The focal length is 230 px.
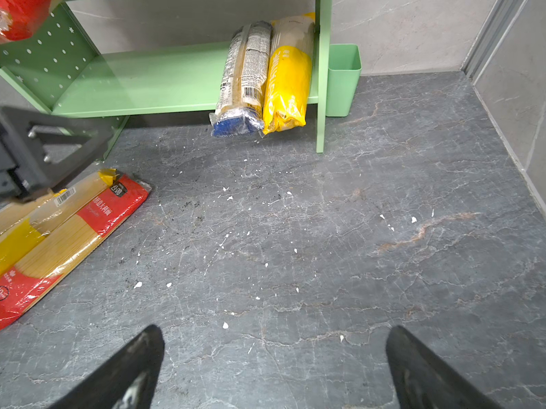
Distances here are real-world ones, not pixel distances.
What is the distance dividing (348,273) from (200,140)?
1.336 ft

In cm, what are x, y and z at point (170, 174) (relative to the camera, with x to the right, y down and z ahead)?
(-21.4, -5.8, 48.3)

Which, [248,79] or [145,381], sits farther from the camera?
[248,79]

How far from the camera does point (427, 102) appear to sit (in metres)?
0.496

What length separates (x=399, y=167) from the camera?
419 mm

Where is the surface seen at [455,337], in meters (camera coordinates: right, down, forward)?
(0.227, 0.155, 0.281)

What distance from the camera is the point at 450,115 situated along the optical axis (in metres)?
0.468

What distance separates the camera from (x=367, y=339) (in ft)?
0.958

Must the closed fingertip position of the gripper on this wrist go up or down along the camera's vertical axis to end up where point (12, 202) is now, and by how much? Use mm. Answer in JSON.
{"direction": "up", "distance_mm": 52}

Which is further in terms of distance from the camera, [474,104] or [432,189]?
[474,104]

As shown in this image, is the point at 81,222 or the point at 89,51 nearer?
the point at 81,222

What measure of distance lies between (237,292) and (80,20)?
730 millimetres

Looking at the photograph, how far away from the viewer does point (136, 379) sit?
7.6 cm

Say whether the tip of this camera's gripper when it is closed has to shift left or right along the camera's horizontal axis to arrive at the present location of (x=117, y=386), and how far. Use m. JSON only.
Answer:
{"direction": "left", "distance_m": 0.045}

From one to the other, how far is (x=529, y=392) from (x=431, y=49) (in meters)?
0.616

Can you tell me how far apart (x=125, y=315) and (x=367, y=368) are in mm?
344

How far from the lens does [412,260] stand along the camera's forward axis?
0.334 meters

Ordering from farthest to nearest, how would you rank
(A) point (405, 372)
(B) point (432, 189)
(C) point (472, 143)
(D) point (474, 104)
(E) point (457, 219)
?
(D) point (474, 104)
(C) point (472, 143)
(B) point (432, 189)
(E) point (457, 219)
(A) point (405, 372)

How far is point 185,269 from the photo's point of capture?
37.2cm

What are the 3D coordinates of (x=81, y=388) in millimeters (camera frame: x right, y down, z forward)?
(-52, 47, 63)

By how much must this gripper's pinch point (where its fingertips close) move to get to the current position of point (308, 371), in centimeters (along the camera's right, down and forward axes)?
(4.4, 14.4, 18.9)

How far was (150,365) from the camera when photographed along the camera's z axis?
83 mm

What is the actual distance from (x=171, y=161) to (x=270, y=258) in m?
0.309

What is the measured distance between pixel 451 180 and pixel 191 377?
0.493 meters

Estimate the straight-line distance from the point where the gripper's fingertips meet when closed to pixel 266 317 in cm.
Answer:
24.7

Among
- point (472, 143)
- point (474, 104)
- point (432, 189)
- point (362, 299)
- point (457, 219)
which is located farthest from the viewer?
point (474, 104)

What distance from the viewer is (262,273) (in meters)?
0.353
